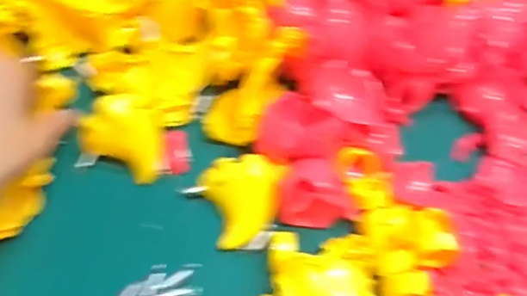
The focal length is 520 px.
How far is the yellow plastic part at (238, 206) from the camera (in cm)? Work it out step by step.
Edges: (241, 155), (241, 248)
True span ≈ 6.3 cm
Apparent span = 248 - 155 = 93 px
Distance = focal length * true span / apparent span = 520 * 6.3 / 93 = 35.2 cm
